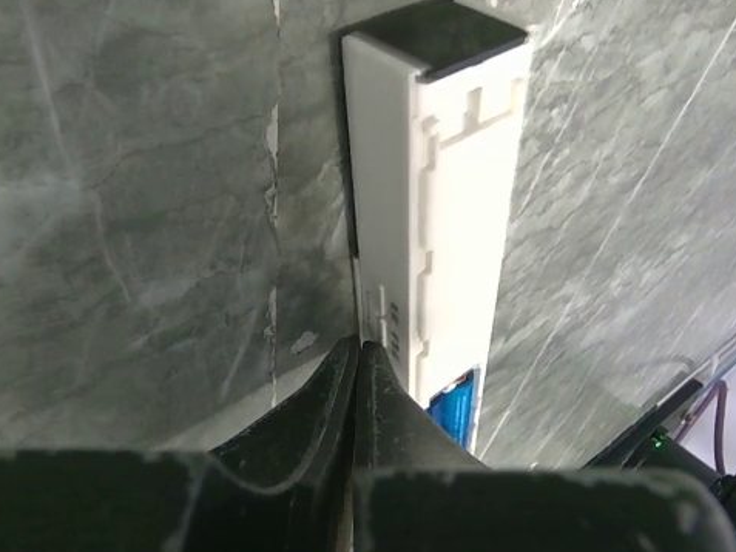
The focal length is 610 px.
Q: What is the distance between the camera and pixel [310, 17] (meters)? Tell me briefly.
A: Pixel [310, 17] sits about 0.101m away.
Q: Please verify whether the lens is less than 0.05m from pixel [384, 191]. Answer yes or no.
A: no
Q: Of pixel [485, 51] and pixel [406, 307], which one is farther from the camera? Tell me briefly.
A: Pixel [406, 307] is more distant.
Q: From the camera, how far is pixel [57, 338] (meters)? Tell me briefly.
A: Its depth is about 0.103m.
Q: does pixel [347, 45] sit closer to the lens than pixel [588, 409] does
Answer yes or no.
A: yes
